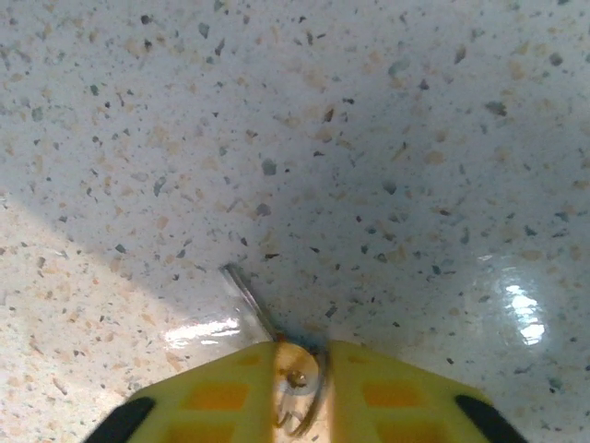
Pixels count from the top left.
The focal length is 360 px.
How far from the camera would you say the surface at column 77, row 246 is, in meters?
Its depth is about 0.098 m.
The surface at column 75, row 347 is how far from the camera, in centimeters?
That's 10.6 cm.
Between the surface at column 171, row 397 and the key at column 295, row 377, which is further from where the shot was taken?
Farther: the key at column 295, row 377
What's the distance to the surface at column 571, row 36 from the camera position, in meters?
That's 0.070 m.
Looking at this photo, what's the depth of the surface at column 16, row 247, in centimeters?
It's 10.1 cm away.
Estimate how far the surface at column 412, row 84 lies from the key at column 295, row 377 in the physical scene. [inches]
Approximately 3.0 in.
